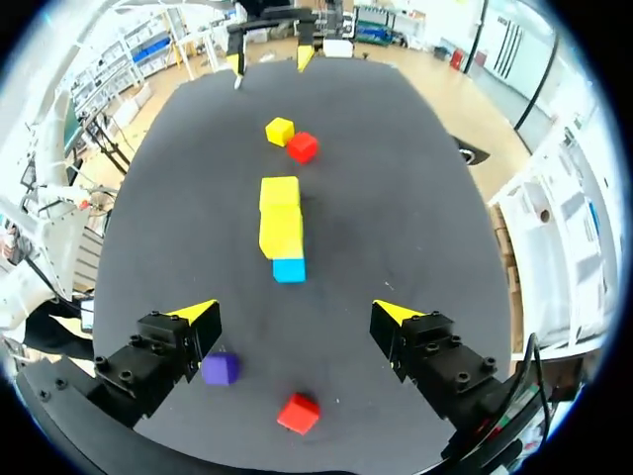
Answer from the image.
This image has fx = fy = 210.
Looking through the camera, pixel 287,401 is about seventeen centimetres away.
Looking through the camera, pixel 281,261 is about twenty centimetres away.
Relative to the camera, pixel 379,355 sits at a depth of eighteen centimetres.
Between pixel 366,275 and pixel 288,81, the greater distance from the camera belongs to pixel 288,81.
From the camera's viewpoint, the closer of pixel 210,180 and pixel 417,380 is pixel 417,380.
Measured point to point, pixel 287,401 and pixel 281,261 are sixteen centimetres apart.
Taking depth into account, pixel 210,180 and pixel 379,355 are thirty-two centimetres apart.
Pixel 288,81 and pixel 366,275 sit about forty-four centimetres from each other.
